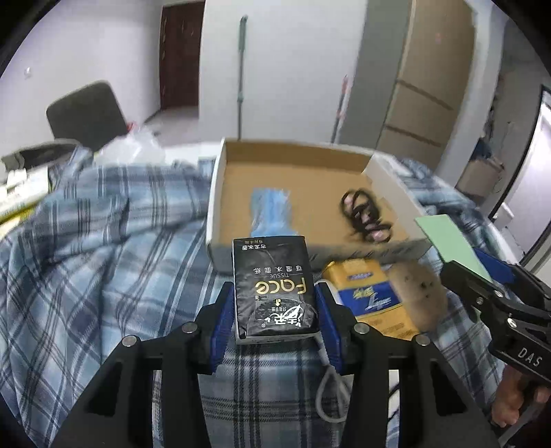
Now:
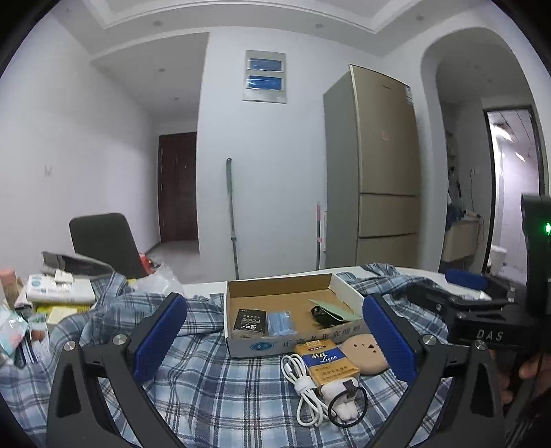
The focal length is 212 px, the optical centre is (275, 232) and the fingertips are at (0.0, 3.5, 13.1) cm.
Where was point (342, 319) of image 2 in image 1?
[388, 228]
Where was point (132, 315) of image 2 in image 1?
[74, 208]
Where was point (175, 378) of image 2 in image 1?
[125, 320]
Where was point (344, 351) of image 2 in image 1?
[397, 289]
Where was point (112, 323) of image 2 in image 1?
[45, 229]
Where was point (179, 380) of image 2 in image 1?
[130, 326]
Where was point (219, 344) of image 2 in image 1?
[200, 244]
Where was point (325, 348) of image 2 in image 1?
[372, 277]
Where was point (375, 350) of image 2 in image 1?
[428, 294]
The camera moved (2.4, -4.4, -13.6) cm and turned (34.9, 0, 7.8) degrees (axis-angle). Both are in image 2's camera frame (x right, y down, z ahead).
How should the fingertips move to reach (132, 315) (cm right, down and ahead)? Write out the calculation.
Same point in image 1: (74, 208)
Lens distortion: too large to triangulate
Depth by eye: about 25.5 cm
Right of the camera: about -22.1 cm
Down from the camera: about 12.8 cm
Offset = (right, down, depth) - fingertips = (-22.1, 12.8, 25.5) - (0.0, 3.5, 13.1) = (-22.1, 9.3, 12.4) cm
Between the fingers? no
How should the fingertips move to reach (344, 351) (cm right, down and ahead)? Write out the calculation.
Same point in image 1: (397, 289)
Lens distortion: large, but it has little effect on this depth
With the camera's turn undone = (397, 289) rotated by (-34.9, 0, -7.8) degrees = (473, 452)
Shift in x = 473 - 344 = 129 px
Pixels from centre = 473 - 275 = 198 px
Depth = (focal length * move right - pixels from centre * move ahead) / shift = (212 * 2.4 - 198 * (-13.6)) / 129 = (508.8 - (-2692.8)) / 129 = 3201.6 / 129 = 24.8 cm
Right of the camera: about 9.6 cm
Down from the camera: about 16.4 cm
Offset = (right, down, depth) - fingertips = (9.6, 16.4, 24.8) - (0.0, 3.5, 13.1) = (9.6, 12.9, 11.7) cm
Between the fingers? no
